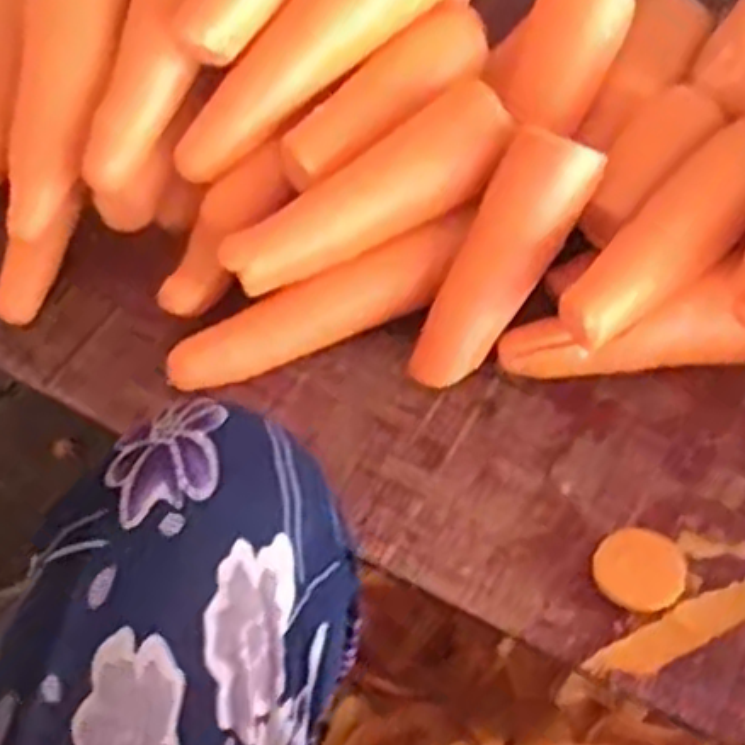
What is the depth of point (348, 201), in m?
0.52
